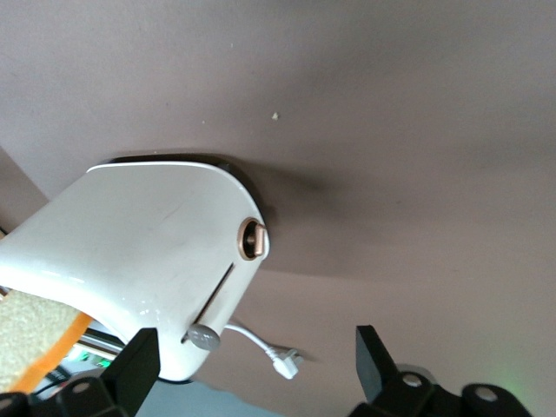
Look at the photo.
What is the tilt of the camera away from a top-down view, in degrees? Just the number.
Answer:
47
